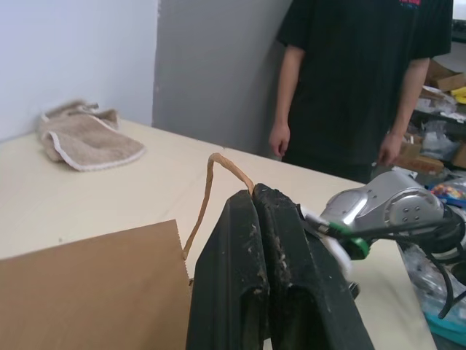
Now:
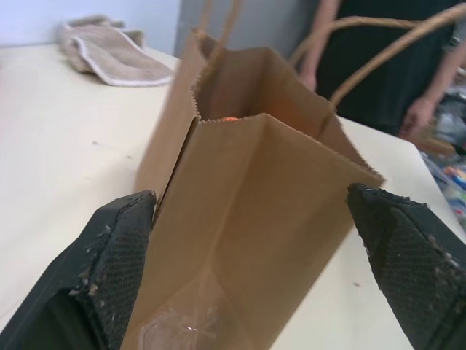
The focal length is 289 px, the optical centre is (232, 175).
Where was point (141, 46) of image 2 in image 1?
[115, 122]
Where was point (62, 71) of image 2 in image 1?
[38, 163]
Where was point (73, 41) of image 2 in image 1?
[48, 135]
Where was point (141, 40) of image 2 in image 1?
[115, 116]
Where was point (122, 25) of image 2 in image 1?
[97, 106]
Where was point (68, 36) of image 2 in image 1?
[44, 130]
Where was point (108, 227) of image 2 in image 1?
on the gripper
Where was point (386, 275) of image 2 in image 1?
on the gripper
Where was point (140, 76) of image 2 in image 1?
[110, 157]
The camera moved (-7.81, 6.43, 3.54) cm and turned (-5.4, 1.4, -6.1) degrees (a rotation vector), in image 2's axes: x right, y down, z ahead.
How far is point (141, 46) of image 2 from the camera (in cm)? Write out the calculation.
Same point in image 1: (115, 122)
Lens distortion: small
Corrected for the turn = (115, 122) rotated by (5.4, -1.4, 6.1) degrees = (112, 80)
Parallax in y = 80 − 46 = 34 px
Pixels from centre = 80 − 175 = -95 px
Depth = (focal length × move down − pixels from centre × move ahead) ÷ parallax = (289 × 6.43 − (-95) × 3.54) ÷ 34 = (1858.27 − (-336.3)) ÷ 34 = 2194.57 ÷ 34 = 64.5 cm
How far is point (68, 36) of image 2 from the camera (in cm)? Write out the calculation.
Same point in image 1: (44, 130)
Lens distortion: small
Corrected for the turn = (44, 130) rotated by (5.4, -1.4, 6.1) degrees = (37, 80)
Parallax in y = 80 − 36 = 44 px
Pixels from centre = 80 − 175 = -95 px
Depth = (focal length × move down − pixels from centre × move ahead) ÷ parallax = (289 × 6.43 − (-95) × 3.54) ÷ 44 = (1858.27 − (-336.3)) ÷ 44 = 2194.57 ÷ 44 = 49.9 cm
